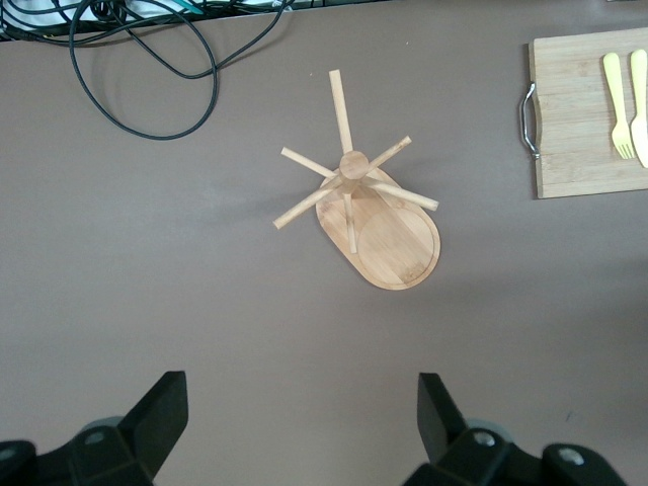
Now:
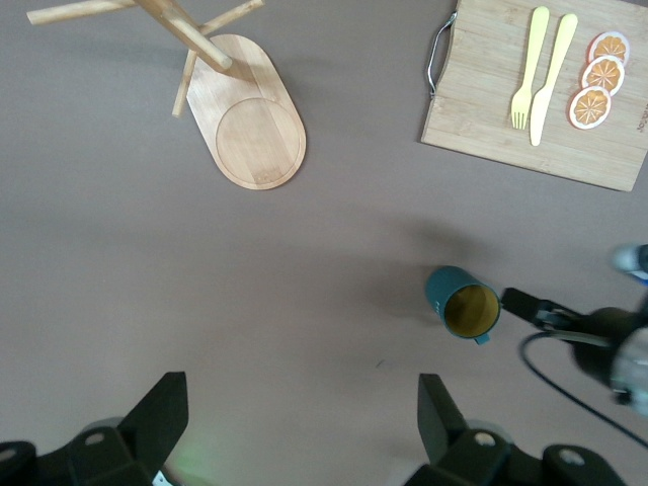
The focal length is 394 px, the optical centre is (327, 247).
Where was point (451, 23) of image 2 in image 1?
[531, 93]
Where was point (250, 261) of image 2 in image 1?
[416, 355]
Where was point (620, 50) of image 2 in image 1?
out of view
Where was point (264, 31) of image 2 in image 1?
[373, 152]
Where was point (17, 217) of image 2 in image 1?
[198, 379]
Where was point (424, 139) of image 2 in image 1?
[543, 195]
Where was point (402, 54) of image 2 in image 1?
[496, 130]
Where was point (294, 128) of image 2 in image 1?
[424, 224]
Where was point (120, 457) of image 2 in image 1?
on the gripper
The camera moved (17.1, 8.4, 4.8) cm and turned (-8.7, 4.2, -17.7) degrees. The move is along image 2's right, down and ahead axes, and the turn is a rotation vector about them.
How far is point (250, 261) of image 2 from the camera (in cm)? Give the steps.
Same point in image 1: (416, 355)
Lens distortion: small
Without the rotation = (416, 355) rotated by (8.7, -4.2, 17.7) degrees = (358, 309)
Parallax in x = 358 − 250 = 108 px
Pixels from centre = 358 − 327 = 31 px
Depth = (focal length × move right − pixels from centre × move ahead) ÷ parallax = (394 × 17.1 − 31 × 4.8) ÷ 108 = (6737.4 − 148.8) ÷ 108 = 6588.6 ÷ 108 = 61.0 cm
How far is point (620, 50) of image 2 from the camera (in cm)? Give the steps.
Same point in image 1: out of view, so can't triangulate
Estimated depth ≈ 54.0 cm
